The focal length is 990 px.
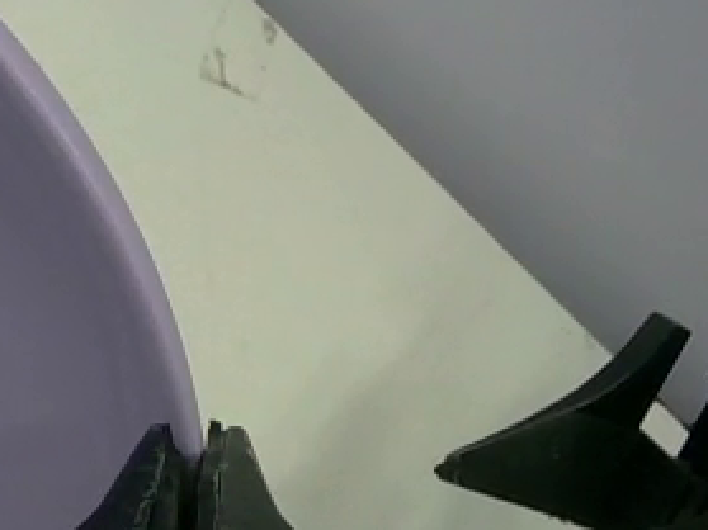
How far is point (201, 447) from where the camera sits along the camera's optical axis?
5.17 inches

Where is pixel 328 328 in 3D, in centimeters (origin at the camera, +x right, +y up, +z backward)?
(-1.6, -3.8, -60.1)

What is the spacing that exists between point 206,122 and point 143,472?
539mm

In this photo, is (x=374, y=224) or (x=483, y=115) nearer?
(x=374, y=224)

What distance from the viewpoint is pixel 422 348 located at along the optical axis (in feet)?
2.091

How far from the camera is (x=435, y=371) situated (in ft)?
2.076

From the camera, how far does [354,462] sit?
55.6 cm

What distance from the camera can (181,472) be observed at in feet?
0.398

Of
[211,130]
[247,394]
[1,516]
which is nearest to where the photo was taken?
[1,516]

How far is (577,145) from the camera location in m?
0.739

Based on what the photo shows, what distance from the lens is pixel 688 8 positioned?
0.663 metres

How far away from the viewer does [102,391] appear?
14.5 centimetres

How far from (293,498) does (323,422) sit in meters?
0.054

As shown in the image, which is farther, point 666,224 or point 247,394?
point 666,224

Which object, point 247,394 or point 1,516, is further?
point 247,394

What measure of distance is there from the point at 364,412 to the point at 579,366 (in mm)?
210

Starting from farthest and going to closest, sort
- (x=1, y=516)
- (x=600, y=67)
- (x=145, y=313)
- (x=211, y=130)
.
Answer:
(x=600, y=67) → (x=211, y=130) → (x=1, y=516) → (x=145, y=313)

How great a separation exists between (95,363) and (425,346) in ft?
1.655

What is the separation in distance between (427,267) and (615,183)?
0.162m

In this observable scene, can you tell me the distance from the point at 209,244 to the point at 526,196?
0.959ft

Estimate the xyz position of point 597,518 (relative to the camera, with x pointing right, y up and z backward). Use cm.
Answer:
(10.4, -11.0, -43.6)

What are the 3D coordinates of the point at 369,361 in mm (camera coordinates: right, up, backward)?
(8, -59, -606)

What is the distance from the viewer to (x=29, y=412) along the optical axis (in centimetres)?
15.1
